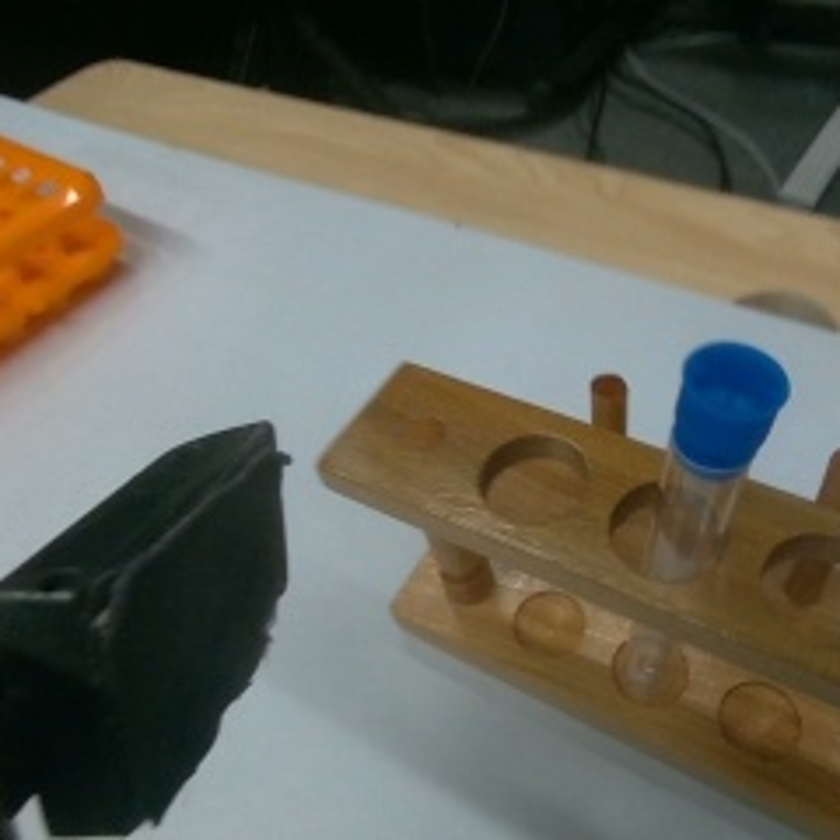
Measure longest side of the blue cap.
2.0 centimeters
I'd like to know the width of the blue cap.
1.3 centimeters
